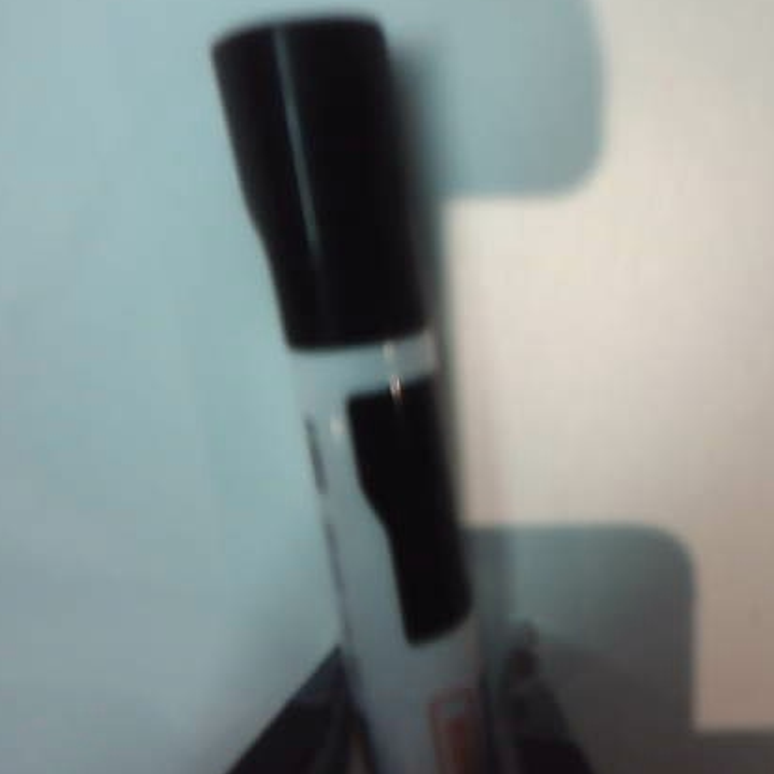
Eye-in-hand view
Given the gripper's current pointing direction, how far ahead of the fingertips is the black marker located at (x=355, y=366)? About 0.7 cm
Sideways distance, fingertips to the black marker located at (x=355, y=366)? Left 0.6 cm
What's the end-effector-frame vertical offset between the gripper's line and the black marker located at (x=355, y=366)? Up 3.7 cm
